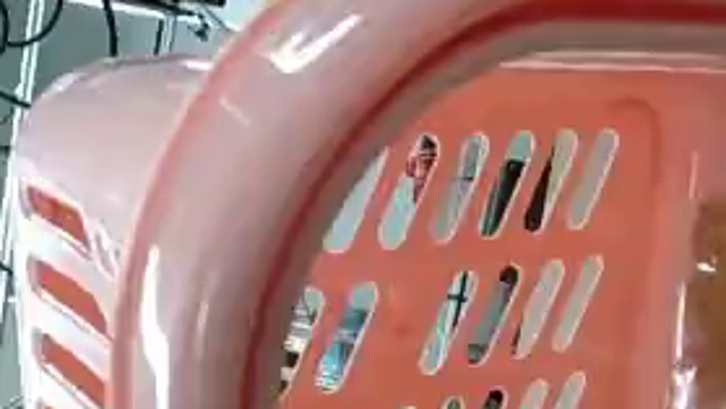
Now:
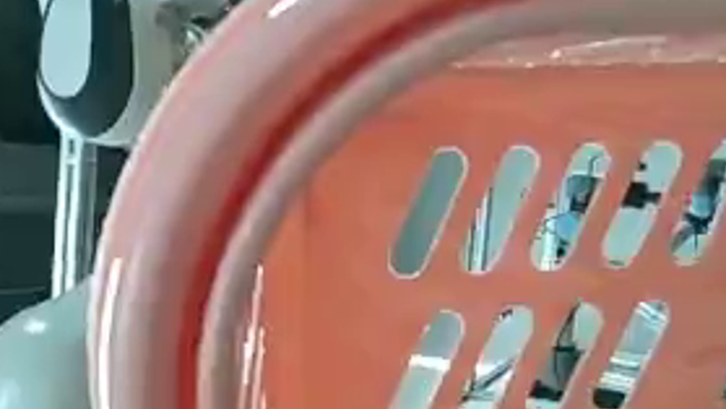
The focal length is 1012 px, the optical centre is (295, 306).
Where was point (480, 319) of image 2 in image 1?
hidden
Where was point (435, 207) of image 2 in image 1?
hidden
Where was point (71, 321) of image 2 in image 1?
out of view
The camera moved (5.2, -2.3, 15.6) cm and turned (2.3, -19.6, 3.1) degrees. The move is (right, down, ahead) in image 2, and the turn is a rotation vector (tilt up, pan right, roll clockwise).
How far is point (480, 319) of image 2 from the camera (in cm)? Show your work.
Same point in image 1: hidden, so can't triangulate
Depth ~ 24.4 cm
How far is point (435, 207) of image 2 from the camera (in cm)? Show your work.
Same point in image 1: hidden, so can't triangulate
Depth ~ 23.7 cm
